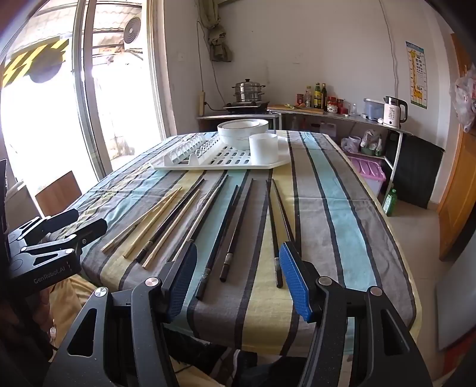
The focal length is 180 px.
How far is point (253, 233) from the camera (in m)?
0.248
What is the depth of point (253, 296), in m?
0.167
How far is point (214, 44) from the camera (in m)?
1.352
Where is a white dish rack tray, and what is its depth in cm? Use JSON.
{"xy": [179, 157], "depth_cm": 50.6}
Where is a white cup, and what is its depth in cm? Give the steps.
Position in the image: (263, 144)
Edge pixels: (249, 150), (278, 148)
Apparent size = sqrt((278 - 249)^2 + (150 - 148)^2) = 29 px
Actual size ≈ 6.5 cm
Distance = focal length * actual size / apparent size = 180 * 6.5 / 29 = 40.3 cm
